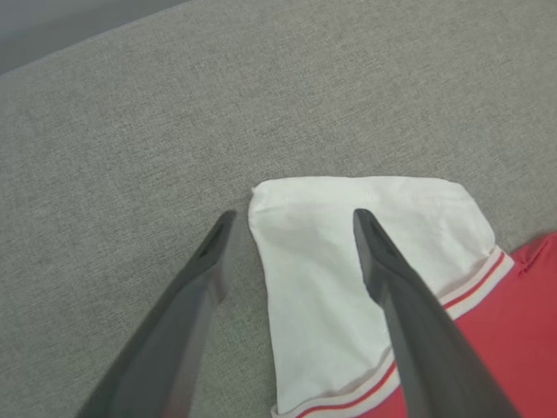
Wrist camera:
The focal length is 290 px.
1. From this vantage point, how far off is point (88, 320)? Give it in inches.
5.2
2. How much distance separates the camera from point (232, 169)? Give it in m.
0.143
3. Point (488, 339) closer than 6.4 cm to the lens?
no
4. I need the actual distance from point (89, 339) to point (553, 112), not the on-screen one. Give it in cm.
29.1
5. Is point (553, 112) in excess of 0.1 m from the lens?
yes
